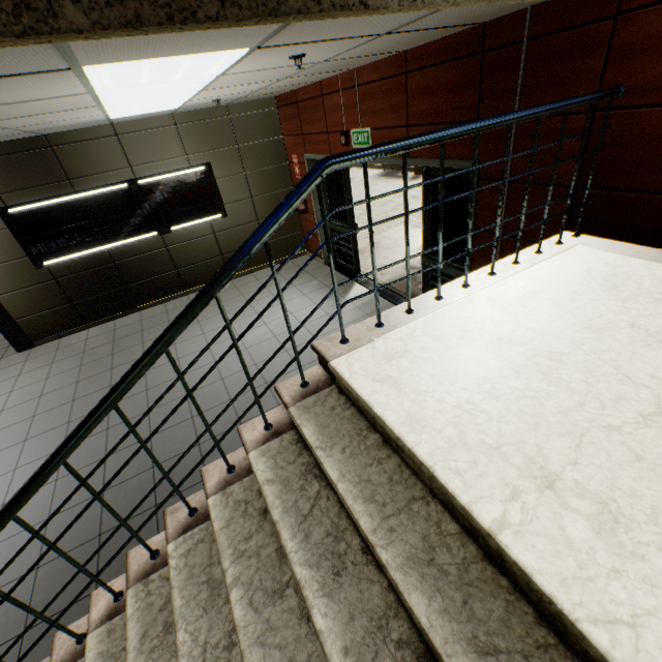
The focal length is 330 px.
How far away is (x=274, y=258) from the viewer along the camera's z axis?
8.01 metres

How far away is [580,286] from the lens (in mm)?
2070

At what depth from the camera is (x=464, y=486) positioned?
1149 millimetres

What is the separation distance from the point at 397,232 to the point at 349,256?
2335mm

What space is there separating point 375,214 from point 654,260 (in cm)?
1098

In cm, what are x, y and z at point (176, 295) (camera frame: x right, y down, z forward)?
(-340, -79, 728)

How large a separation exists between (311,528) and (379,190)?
1624 centimetres

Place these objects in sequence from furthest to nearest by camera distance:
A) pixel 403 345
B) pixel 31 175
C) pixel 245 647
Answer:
pixel 31 175, pixel 403 345, pixel 245 647

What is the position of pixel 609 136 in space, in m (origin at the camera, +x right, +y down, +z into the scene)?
(1.93, -1.35, 2.29)

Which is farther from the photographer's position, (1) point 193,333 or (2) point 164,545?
(1) point 193,333

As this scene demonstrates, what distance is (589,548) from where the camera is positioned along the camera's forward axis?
948 mm

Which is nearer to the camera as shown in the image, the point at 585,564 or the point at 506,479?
the point at 585,564

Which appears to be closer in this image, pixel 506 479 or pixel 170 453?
pixel 506 479

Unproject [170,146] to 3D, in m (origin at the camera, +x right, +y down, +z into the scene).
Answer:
(-2.97, -3.41, 6.12)

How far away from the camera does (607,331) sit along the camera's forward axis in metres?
1.69

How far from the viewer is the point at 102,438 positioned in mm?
4102

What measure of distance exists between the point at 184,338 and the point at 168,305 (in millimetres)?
1718

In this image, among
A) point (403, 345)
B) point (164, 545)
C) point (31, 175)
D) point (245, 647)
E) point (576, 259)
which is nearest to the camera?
point (245, 647)

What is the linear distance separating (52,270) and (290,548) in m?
7.10

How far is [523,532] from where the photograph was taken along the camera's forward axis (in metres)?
1.01

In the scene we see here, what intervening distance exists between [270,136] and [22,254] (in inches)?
199

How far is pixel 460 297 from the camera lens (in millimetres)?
2182

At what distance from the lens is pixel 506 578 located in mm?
1062
